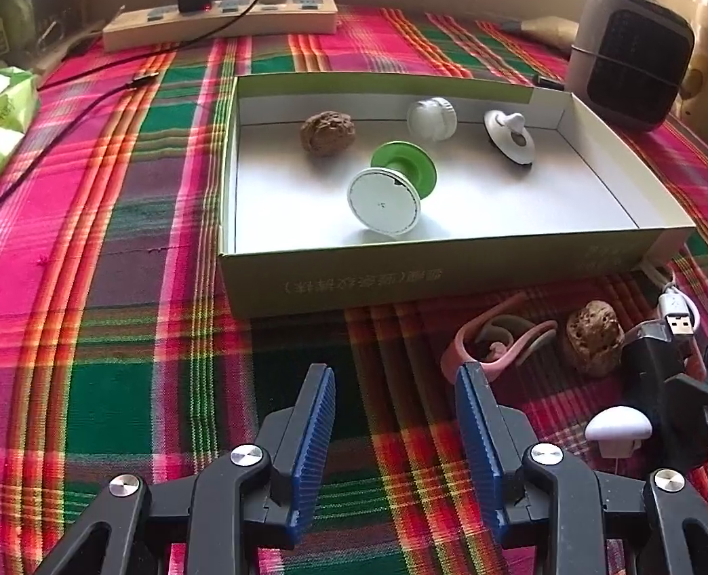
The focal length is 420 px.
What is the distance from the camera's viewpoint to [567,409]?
14.4cm

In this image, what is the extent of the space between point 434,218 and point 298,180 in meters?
0.07

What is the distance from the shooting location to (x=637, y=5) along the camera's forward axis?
0.758ft

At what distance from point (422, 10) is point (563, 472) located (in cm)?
61.4

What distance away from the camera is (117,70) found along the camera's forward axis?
0.30m

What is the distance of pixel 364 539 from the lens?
4.44 inches

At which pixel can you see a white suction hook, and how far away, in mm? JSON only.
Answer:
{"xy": [510, 137], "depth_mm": 230}

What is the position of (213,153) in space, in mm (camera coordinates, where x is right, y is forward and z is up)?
(-82, 224, 76)

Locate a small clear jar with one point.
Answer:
[433, 118]

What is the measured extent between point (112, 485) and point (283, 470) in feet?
0.12

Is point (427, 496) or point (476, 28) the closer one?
point (427, 496)

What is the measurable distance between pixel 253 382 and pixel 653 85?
1.305 ft

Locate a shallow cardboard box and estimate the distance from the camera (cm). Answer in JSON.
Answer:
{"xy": [435, 276], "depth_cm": 15.8}

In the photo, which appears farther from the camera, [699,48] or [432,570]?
[699,48]

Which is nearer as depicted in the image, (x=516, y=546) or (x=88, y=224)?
(x=516, y=546)

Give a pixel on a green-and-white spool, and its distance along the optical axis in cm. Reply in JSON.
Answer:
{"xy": [390, 191], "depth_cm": 17.2}

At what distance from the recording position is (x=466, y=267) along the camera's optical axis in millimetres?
158

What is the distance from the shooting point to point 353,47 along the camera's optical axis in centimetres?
35.1

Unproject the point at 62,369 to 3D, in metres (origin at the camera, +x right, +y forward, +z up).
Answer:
(-0.117, 0.135, -0.033)

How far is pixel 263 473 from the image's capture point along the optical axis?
77 mm

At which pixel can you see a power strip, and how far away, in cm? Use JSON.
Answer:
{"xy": [291, 20], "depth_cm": 35.7}

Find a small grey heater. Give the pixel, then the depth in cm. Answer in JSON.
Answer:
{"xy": [631, 55], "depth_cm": 26.4}

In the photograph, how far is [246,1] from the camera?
0.37 metres
